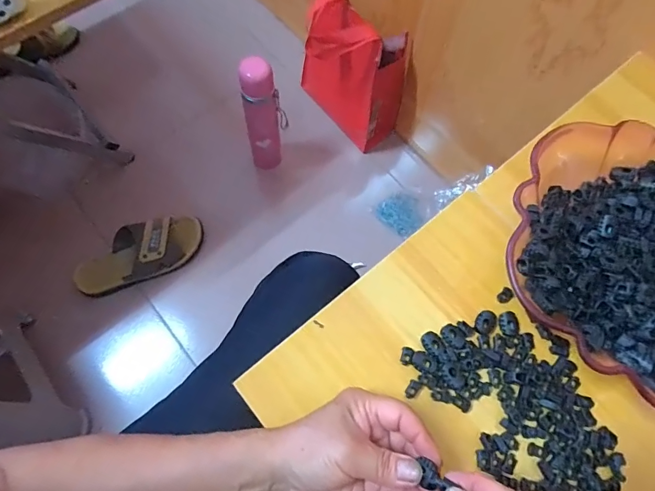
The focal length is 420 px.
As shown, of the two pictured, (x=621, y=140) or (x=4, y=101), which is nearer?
(x=621, y=140)

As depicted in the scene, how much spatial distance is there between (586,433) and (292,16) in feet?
3.482

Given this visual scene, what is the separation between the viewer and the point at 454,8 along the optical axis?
2.188ft

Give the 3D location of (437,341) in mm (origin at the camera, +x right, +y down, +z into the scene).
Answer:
(96, 84, 364)

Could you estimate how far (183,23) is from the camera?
123.1 centimetres

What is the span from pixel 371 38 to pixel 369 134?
241 millimetres

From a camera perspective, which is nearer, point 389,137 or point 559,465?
point 559,465

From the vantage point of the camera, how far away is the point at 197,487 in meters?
0.295

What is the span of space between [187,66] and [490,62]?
0.980 m

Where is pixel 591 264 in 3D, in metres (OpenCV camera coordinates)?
(0.231, 0.016, 0.362)

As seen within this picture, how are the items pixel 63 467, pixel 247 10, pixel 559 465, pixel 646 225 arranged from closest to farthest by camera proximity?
1. pixel 63 467
2. pixel 559 465
3. pixel 646 225
4. pixel 247 10

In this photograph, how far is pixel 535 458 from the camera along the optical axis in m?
0.341

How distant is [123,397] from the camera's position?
2.641 feet

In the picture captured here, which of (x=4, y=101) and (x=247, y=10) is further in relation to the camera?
(x=247, y=10)

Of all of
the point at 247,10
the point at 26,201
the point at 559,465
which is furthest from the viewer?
the point at 247,10

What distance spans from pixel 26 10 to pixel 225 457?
517 mm

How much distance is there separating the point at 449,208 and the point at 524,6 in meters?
0.370

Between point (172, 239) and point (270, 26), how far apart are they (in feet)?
2.485

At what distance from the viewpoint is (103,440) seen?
0.309m

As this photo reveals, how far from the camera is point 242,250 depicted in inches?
36.10

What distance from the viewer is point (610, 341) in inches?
13.33

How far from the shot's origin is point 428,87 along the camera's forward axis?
0.835 metres

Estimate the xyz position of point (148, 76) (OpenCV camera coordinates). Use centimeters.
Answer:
(-54.2, -51.2, 127.4)
